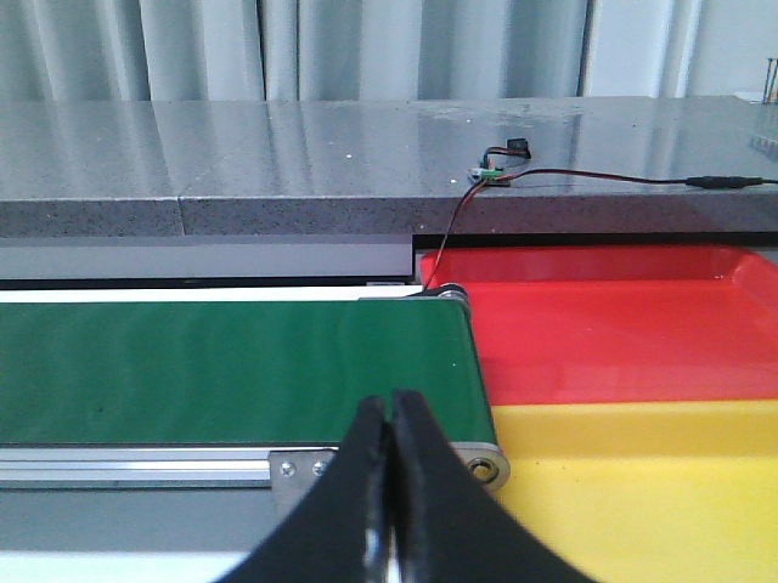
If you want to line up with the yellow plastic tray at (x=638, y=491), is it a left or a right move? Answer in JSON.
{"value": "right"}

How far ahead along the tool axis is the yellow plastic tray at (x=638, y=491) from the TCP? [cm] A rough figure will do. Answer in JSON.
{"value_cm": 18}

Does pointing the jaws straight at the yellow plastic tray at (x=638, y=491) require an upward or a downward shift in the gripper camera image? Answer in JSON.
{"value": "down"}

